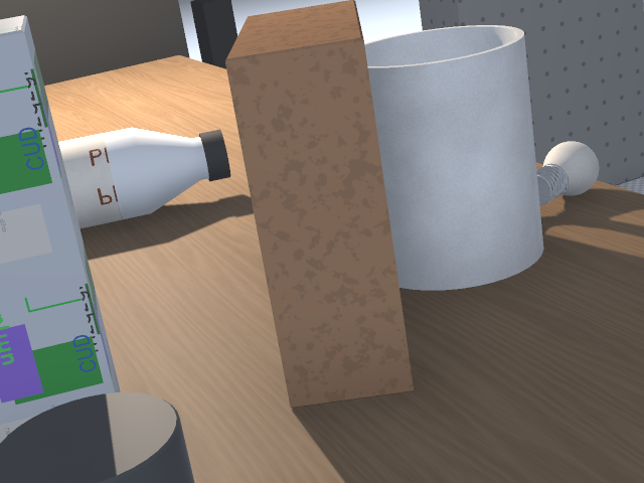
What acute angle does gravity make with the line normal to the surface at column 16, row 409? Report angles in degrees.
90
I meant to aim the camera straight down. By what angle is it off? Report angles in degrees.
70
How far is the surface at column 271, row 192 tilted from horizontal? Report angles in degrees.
90
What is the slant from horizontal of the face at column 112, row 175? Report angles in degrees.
75
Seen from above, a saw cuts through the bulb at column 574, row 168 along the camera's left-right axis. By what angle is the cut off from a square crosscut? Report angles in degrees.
44
